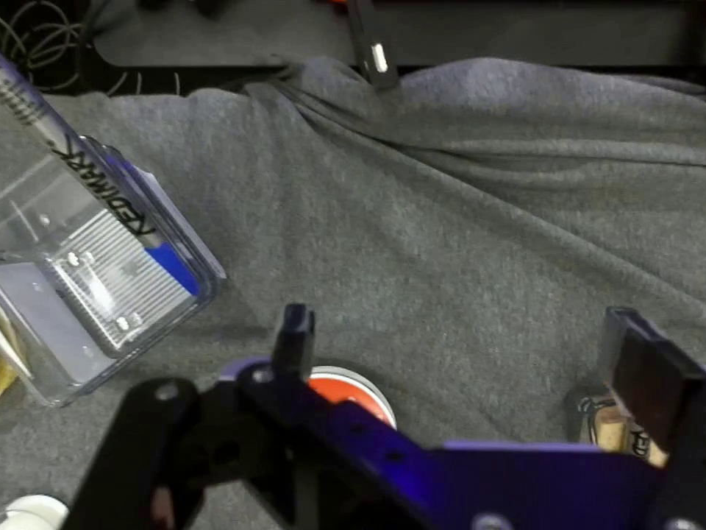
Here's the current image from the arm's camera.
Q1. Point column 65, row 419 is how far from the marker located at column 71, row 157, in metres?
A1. Around 0.201 m.

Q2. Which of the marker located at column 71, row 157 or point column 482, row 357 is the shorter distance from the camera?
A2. The marker located at column 71, row 157.

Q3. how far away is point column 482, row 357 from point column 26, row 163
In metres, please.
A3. Around 0.332 m.

